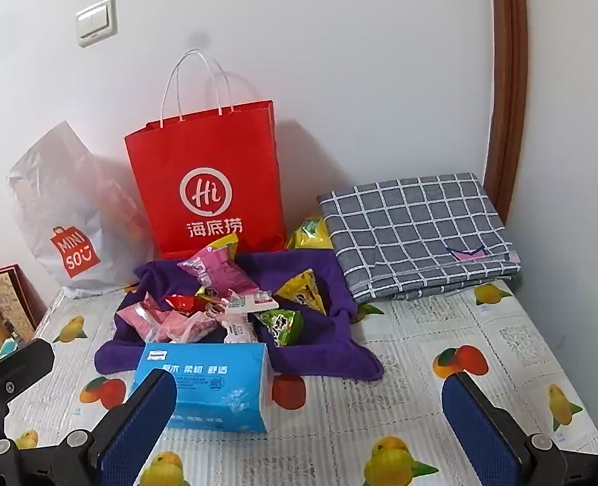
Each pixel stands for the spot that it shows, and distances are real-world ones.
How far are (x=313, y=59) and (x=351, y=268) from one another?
376 millimetres

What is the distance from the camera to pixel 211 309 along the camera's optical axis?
0.429 meters

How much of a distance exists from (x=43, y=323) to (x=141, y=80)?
50.6 cm

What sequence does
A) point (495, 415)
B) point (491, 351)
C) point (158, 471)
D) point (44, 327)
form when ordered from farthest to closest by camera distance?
point (44, 327), point (491, 351), point (158, 471), point (495, 415)

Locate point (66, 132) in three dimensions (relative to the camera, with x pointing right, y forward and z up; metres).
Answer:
(-0.380, 0.389, 0.195)

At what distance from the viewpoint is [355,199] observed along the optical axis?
22.11 inches

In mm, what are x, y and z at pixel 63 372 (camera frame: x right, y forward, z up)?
(-378, 362, -189)

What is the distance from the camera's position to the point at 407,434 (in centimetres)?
27.6

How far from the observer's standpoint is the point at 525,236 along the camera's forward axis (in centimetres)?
54.9

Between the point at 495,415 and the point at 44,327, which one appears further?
the point at 44,327

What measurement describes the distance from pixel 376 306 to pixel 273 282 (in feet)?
0.559

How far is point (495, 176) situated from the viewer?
58.6cm

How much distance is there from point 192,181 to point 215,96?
0.183m

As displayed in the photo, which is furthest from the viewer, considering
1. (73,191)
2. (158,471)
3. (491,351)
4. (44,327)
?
(44,327)

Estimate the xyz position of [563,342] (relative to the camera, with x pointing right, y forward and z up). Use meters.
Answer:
(0.512, 0.424, -0.173)

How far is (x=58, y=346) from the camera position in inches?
16.13

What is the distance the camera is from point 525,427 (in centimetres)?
24.7

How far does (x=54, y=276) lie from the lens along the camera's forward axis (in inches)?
18.89

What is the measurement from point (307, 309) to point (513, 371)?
1.016 feet

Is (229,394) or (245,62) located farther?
(245,62)

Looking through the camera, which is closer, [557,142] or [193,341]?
[193,341]

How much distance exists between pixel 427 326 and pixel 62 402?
0.551 meters

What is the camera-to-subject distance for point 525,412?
0.263 metres
